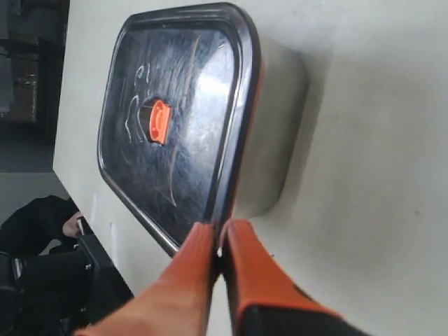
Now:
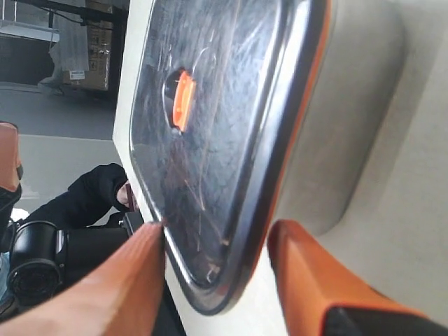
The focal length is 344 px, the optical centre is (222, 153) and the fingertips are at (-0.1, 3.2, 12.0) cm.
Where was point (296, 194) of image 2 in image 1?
[248, 182]
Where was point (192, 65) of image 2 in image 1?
[167, 96]
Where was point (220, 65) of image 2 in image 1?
[192, 96]
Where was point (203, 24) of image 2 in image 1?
[174, 68]
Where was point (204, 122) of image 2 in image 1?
[182, 135]
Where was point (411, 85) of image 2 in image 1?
[312, 105]
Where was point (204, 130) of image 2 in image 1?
[184, 140]
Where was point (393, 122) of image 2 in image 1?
[304, 130]
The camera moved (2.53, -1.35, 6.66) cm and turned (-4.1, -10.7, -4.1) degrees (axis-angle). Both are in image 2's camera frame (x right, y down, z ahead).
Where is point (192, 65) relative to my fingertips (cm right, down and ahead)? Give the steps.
Same point in image 1: (167, 96)
Lens distortion: small
Without the rotation = (167, 96) rotated by (4.1, 10.7, 4.1) degrees = (236, 70)
Parallax in x = 236 − 192 = 44 px
Pixels from centre = 236 − 222 = 14 px
Depth = (focal length × move right − pixels from centre × move ahead) / parallax = (344 × 2.53 − 14 × 6.66) / 44 = (870.32 − 93.24) / 44 = 777.08 / 44 = 17.7 cm
Right of the camera = (x − centre x) × depth / focal length = (192 − 222) × 17.7 / 344 = -1.5 cm
Down from the camera = (y − centre y) × depth / focal length = (65 − 153) × 17.7 / 344 = -4.5 cm
From the fingertips = (right, down, depth) − fingertips = (-1.5, -4.5, 17.7) − (-0.1, 3.2, 12.0) = (-1.4, -7.7, 5.7) cm
Between the fingers? no
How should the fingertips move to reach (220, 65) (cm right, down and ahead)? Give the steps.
Same point in image 1: (192, 96)
Lens distortion: small
Without the rotation = (192, 96) rotated by (4.1, 10.7, 4.1) degrees = (262, 70)
Parallax in x = 262 − 220 = 42 px
Pixels from centre = 262 − 222 = 40 px
Depth = (focal length × move right − pixels from centre × move ahead) / parallax = (344 × 2.53 − 40 × 6.66) / 42 = (870.32 − 266.4) / 42 = 603.92 / 42 = 14.4 cm
Right of the camera = (x − centre x) × depth / focal length = (220 − 222) × 14.4 / 344 = -0.1 cm
Down from the camera = (y − centre y) × depth / focal length = (65 − 153) × 14.4 / 344 = -3.7 cm
From the fingertips = (right, down, depth) − fingertips = (-0.1, -3.7, 14.4) − (-0.1, 3.2, 12.0) = (0.0, -6.9, 2.4) cm
Between the fingers? no
